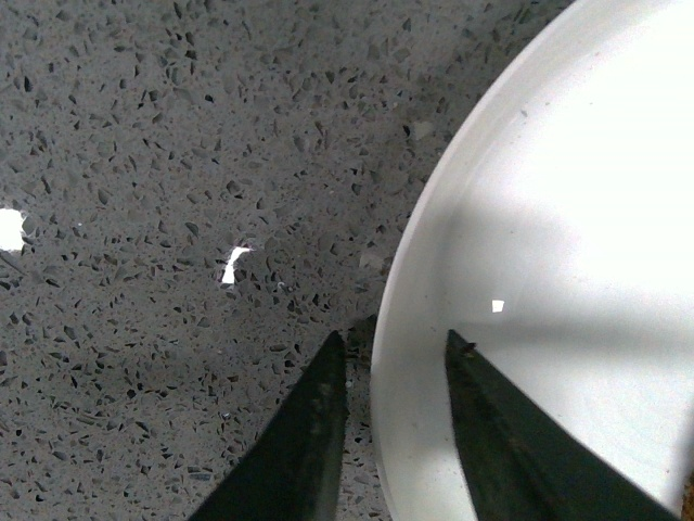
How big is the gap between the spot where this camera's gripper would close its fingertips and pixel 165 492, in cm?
6.7

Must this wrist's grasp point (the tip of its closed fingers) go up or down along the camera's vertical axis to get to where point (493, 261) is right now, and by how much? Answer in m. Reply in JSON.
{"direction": "up", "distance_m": 0.020}

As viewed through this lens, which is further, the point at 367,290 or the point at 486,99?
the point at 367,290

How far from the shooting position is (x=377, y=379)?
9.1cm

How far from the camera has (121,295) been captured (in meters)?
0.097

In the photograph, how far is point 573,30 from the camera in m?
0.079

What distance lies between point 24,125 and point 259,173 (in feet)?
0.161

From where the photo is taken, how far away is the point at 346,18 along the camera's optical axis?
0.290 feet

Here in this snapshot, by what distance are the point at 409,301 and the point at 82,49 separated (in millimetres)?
85

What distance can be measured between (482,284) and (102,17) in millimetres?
98

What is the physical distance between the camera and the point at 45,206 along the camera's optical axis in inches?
3.63

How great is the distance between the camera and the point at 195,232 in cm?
9.5

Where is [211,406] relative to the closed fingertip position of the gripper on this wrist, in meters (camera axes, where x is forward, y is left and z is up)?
(0.001, 0.042, -0.015)

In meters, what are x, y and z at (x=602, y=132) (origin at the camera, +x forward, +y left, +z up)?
(0.094, -0.056, 0.029)

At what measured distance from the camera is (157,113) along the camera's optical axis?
0.090 meters

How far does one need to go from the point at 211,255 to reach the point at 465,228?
57 millimetres

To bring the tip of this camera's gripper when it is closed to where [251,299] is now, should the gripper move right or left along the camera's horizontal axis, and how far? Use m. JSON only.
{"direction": "left", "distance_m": 0.032}

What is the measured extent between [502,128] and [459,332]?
1.81 inches

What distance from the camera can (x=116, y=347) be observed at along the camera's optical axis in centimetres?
9.9

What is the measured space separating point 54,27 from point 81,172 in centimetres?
2.8

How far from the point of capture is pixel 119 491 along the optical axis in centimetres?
10.6

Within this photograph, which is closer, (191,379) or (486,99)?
(486,99)

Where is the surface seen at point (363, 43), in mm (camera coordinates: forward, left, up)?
(90, -4, 46)

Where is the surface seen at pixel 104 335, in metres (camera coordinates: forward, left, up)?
(0.098, 0.055, -0.016)
